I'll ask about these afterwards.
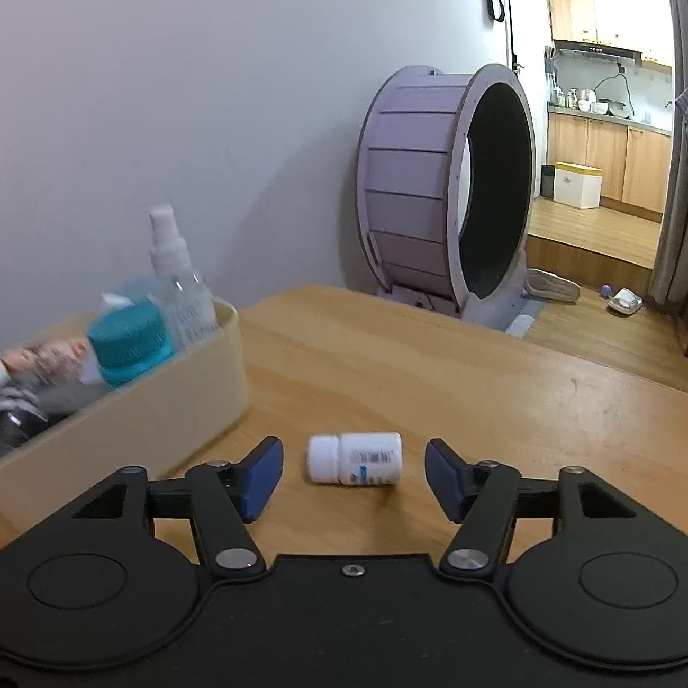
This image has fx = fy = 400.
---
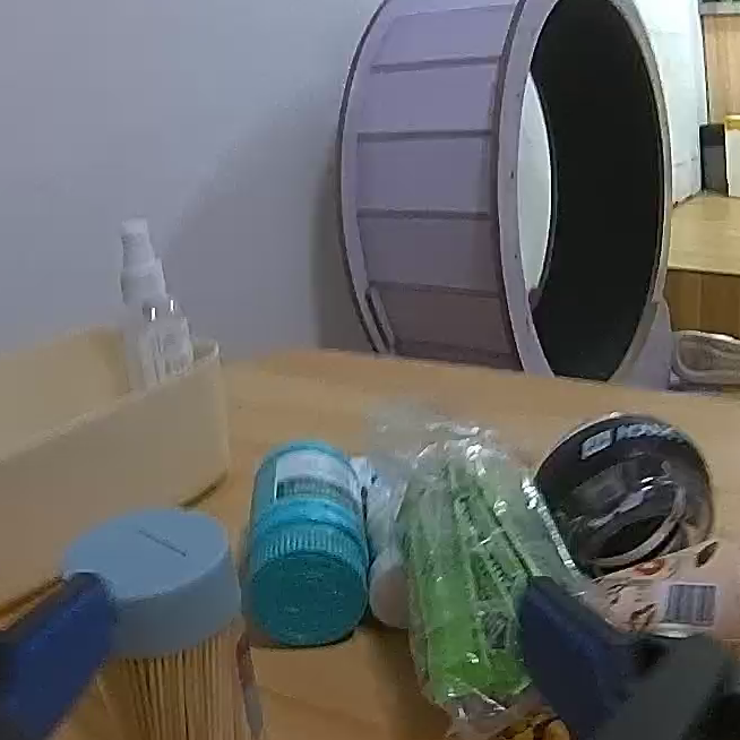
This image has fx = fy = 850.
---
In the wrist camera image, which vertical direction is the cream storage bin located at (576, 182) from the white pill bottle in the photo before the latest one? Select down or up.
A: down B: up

B: up

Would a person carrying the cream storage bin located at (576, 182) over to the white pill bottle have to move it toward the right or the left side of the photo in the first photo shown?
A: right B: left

B: left

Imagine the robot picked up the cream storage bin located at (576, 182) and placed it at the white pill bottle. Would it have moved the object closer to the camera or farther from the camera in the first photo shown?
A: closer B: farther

A: closer

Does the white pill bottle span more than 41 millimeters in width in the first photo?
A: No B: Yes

A: No

